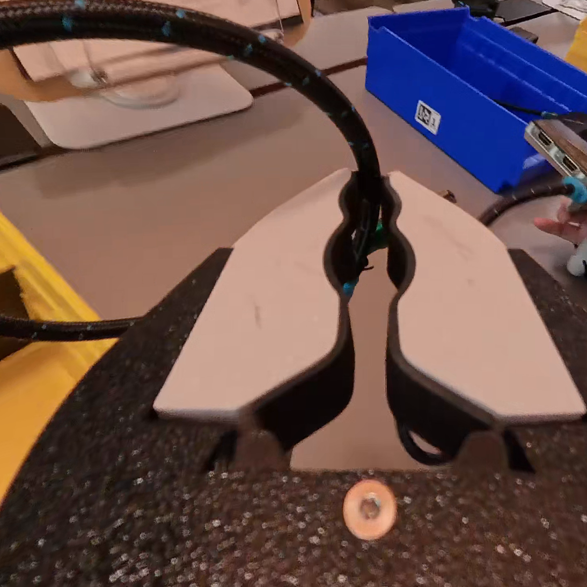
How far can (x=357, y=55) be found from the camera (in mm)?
653

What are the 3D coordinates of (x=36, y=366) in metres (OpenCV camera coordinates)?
(-0.162, 0.042, 0.335)

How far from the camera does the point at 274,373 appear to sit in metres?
0.073

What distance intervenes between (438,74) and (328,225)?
45.5 centimetres

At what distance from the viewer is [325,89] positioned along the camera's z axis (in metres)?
0.096

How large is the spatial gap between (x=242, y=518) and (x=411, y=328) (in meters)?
0.038

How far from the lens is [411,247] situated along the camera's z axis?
9.1cm

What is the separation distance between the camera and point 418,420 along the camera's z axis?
0.077 meters

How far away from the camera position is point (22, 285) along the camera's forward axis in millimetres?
289

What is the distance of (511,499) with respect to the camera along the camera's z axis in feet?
0.168

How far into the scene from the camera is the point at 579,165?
0.236 m

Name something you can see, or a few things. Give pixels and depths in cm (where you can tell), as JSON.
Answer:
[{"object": "blue bin", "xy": [444, 99], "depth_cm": 46.4}, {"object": "black braided cable", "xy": [215, 32]}]

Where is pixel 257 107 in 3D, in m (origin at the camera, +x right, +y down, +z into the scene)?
(-0.044, -0.240, 0.538)
